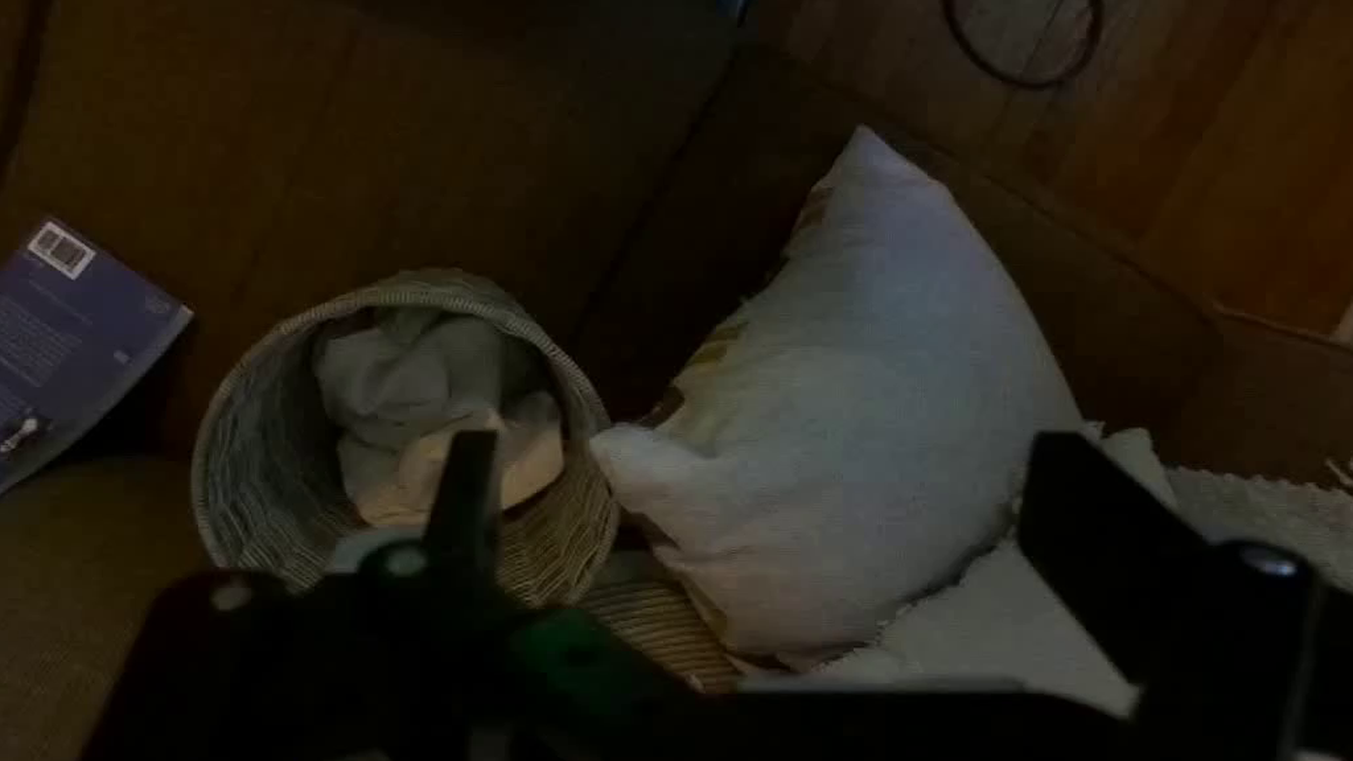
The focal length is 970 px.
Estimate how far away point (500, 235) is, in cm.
85.9
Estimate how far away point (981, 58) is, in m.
1.300
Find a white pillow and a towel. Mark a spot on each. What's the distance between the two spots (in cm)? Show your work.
White pillow: at (874, 404), depth ≈ 64.9 cm
Towel: at (430, 387), depth ≈ 78.0 cm
Offset in the image plane ≈ 31.7 cm
Depth offset = 78.0 - 64.9 = 13.1 cm
Straight-line distance = sqrt(offset in the image plane^2 + depth offset^2) = sqrt(31.7^2 + 13.1^2) = 34.3 cm
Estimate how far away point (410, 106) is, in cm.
82.8
